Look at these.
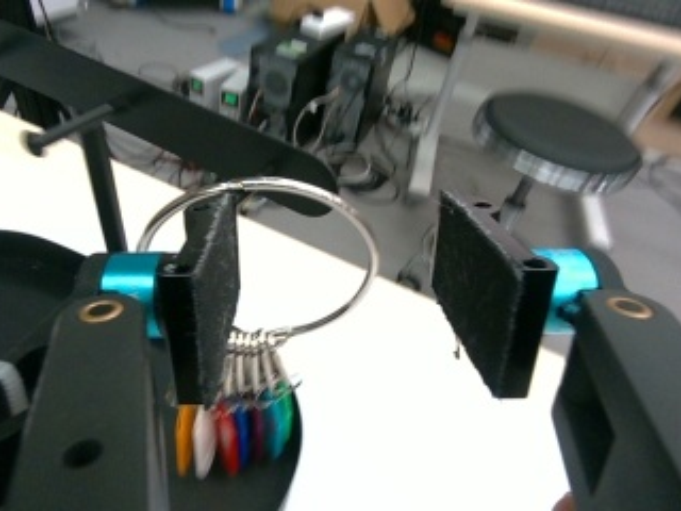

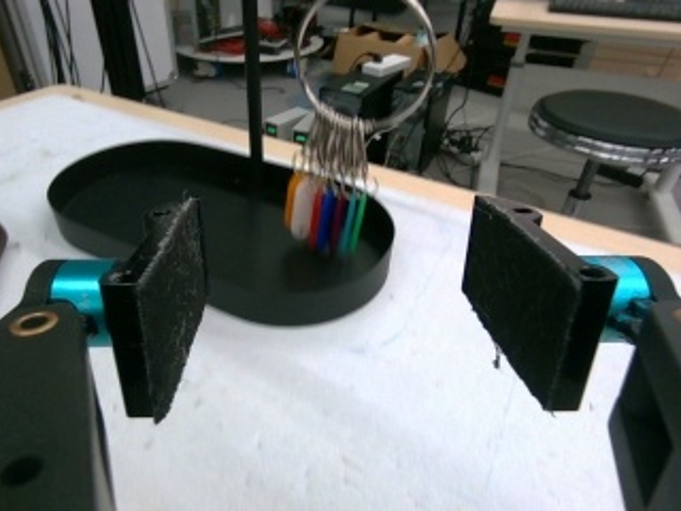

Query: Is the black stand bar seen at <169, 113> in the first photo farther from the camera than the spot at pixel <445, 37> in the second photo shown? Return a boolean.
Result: False
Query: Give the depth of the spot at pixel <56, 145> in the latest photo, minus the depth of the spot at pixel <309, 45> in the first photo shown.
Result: -97.7 cm.
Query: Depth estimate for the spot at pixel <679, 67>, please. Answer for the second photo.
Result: ~165.7 cm.
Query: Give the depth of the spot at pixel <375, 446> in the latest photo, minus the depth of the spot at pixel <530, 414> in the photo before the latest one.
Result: -8.8 cm.
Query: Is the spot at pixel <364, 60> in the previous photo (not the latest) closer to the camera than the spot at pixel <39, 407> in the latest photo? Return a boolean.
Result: False
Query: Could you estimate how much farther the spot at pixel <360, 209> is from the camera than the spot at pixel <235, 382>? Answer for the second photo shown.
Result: ~7.4 cm.
